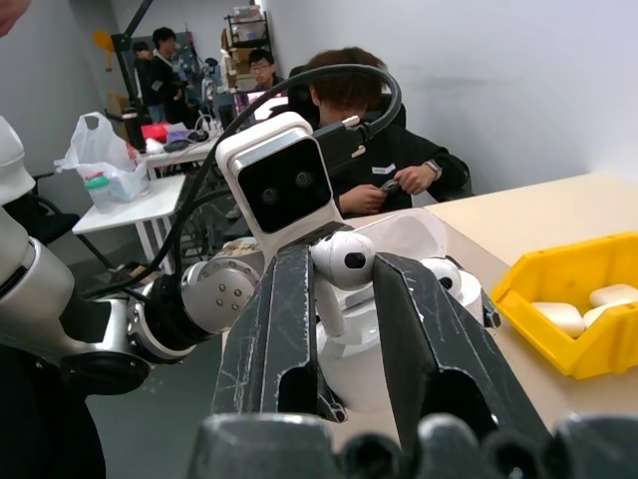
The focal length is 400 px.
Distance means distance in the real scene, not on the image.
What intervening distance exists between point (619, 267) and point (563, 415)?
21.1 cm

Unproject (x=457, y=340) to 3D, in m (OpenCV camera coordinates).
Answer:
(0.023, 0.017, 0.064)

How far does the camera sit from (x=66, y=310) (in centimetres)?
28.2

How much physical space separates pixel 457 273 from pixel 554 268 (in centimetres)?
33.9

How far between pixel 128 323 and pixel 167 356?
0.135 feet

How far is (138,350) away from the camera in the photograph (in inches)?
12.05

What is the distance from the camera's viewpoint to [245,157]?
175 millimetres

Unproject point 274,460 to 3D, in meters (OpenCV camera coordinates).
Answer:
(-0.005, 0.024, 0.043)

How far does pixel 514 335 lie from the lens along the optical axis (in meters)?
0.401

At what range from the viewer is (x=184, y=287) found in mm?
285

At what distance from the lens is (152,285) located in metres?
0.309

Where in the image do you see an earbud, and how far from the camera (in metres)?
(344,258), 0.096 metres

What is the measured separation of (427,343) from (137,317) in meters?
0.289

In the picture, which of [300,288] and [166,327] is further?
[166,327]

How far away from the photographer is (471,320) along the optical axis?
0.224ft

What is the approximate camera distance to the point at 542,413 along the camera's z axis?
31.2cm

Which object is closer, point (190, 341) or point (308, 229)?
point (308, 229)

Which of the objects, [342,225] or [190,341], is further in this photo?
[190,341]
